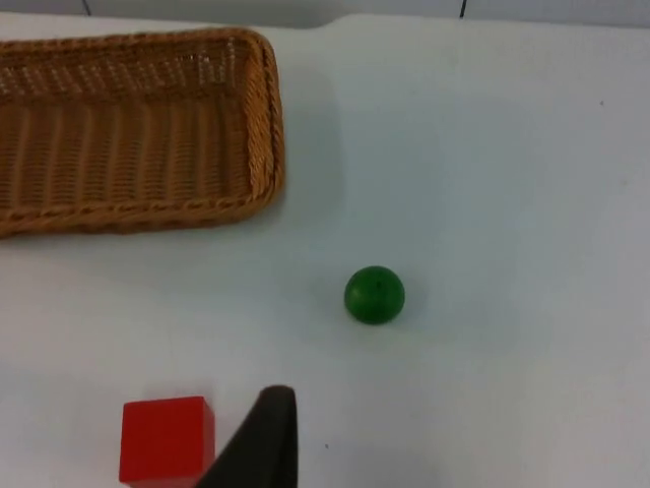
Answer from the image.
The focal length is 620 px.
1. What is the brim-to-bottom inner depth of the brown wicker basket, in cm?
5.1
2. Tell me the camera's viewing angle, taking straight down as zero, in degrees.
32
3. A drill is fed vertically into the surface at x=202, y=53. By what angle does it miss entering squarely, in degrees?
78
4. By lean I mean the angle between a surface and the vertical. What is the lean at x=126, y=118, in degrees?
88
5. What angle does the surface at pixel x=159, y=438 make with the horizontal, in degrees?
1
